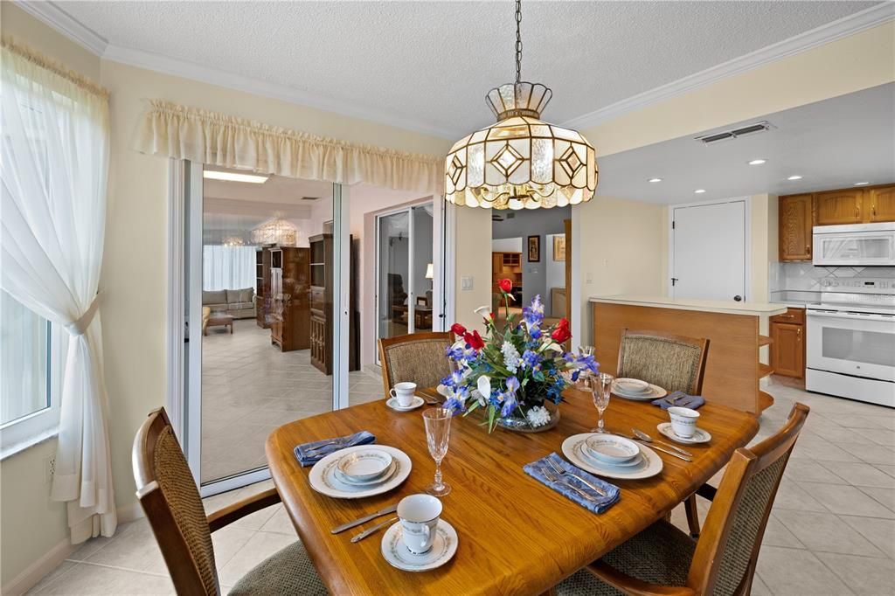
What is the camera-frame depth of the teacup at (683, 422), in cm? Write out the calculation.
Edge pixels: (668, 415), (700, 415)
Actual size parallel to the image plane ~ 10.6 cm
Size in pixels = 700 - 668 = 32 px
Focal length ~ 390 px
Depth = focal length * actual size / size in pixels = 390 * 10.6 / 32 = 129.2 cm
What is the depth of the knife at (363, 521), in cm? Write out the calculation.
Edge pixels: (330, 532), (397, 507)
Actual size parallel to the image plane ~ 16.9 cm
Size in pixels = sqrt((397 - 330)**2 + (532 - 507)**2) = 72 px
Depth = focal length * actual size / size in pixels = 390 * 16.9 / 72 = 91.5 cm
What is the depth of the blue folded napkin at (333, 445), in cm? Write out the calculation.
Edge pixels: (295, 459), (372, 433)
Actual size parallel to the image plane ~ 26.2 cm
Size in pixels = sqrt((372 - 295)**2 + (459 - 433)**2) = 81 px
Depth = focal length * actual size / size in pixels = 390 * 26.2 / 81 = 126.1 cm
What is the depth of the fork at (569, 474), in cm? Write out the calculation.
Edge pixels: (549, 455), (604, 497)
Actual size parallel to the image plane ~ 19.7 cm
Size in pixels = sqrt((604 - 549)**2 + (497 - 455)**2) = 69 px
Depth = focal length * actual size / size in pixels = 390 * 19.7 / 69 = 111.3 cm
